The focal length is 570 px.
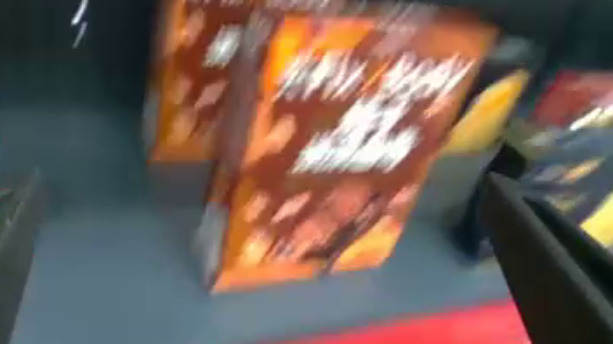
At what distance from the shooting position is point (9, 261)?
0.316 feet

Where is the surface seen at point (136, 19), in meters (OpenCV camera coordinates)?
(-0.166, -0.148, 0.545)

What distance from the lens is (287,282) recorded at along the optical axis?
39.3cm

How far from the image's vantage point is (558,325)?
3.87 inches

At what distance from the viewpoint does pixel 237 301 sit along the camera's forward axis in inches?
14.48

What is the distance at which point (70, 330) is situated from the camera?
1.029 ft

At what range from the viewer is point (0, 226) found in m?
0.097

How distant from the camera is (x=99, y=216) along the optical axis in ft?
1.331

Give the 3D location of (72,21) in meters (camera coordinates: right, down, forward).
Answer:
(-0.219, -0.141, 0.515)

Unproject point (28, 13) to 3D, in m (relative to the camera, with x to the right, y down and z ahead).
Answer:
(-0.249, -0.143, 0.490)

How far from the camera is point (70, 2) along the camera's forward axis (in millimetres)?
503

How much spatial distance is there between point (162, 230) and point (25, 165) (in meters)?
0.130

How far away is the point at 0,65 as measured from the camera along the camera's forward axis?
50.2cm
